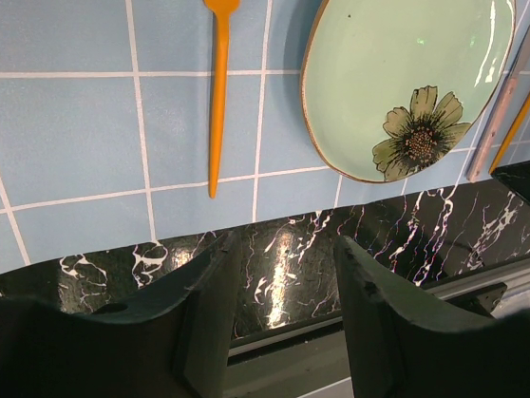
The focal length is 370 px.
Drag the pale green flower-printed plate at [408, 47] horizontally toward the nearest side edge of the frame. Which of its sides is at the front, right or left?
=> right
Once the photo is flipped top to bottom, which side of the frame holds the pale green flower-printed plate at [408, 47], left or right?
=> right
